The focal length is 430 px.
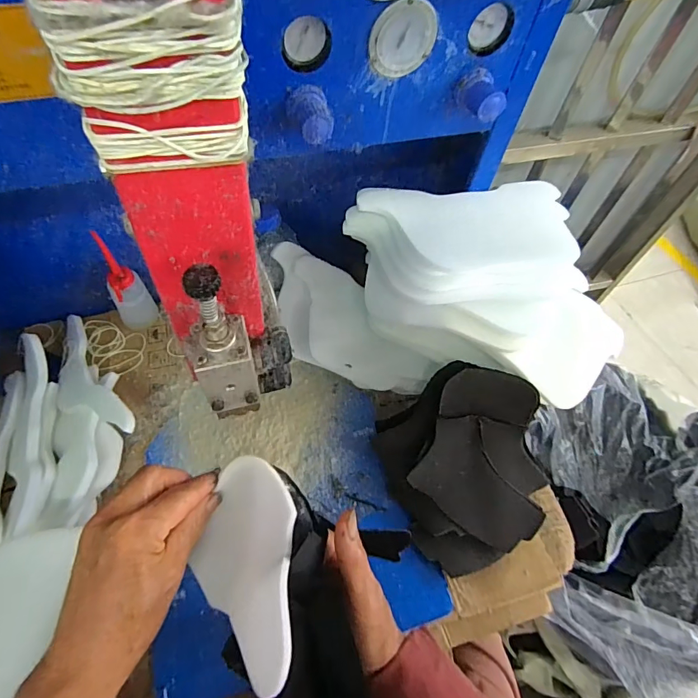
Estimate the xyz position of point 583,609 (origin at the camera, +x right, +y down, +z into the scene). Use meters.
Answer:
(0.346, 0.388, 0.736)

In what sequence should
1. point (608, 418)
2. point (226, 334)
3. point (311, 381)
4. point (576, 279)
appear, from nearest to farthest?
point (226, 334) < point (576, 279) < point (311, 381) < point (608, 418)

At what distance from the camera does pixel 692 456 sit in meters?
0.837

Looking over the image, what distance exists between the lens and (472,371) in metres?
0.493

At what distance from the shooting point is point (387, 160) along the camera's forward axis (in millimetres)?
574

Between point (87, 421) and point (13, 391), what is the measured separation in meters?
0.133

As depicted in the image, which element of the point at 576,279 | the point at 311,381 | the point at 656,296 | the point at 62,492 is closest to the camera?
the point at 62,492

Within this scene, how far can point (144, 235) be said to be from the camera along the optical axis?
0.646 ft

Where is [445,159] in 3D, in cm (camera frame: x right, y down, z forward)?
(13.5, -27.6, 62.1)

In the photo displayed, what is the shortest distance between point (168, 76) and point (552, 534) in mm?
587

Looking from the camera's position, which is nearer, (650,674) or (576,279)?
(576,279)

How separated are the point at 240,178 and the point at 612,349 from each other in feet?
1.678

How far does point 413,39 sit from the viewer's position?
34.6cm

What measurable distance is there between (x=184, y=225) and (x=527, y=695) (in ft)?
3.912

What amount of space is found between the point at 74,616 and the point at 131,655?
0.041 meters

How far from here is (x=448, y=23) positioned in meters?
0.349

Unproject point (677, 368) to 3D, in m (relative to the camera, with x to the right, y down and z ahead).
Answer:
(1.034, 0.051, 1.521)

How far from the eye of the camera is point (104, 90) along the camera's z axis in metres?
0.137

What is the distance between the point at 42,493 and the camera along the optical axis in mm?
444

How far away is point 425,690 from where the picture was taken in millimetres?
331

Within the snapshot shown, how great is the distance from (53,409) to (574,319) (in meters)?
0.636

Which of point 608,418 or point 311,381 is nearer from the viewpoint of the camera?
point 311,381

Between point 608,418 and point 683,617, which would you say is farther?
point 608,418
